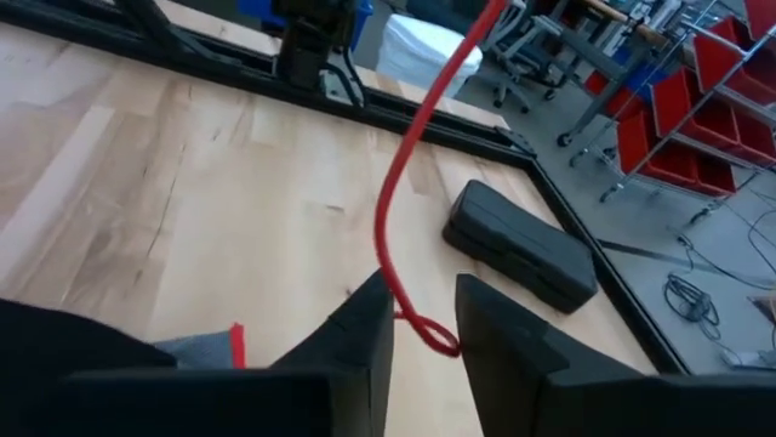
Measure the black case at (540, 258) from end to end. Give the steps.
Physical span ≈ 15.7 cm
Edge pixels: (454, 206), (595, 291)
Apparent span = sqrt((595 - 454)^2 + (291 - 206)^2) = 165 px
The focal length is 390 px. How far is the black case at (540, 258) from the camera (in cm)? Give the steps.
Depth = focal length * physical span / apparent span = 390 * 15.7 / 165 = 37.1 cm
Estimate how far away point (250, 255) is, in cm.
28.9
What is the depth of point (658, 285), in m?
2.199
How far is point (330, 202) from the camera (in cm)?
37.0
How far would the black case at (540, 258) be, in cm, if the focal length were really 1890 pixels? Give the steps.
Depth = focal length * physical span / apparent span = 1890 * 15.7 / 165 = 179.8 cm
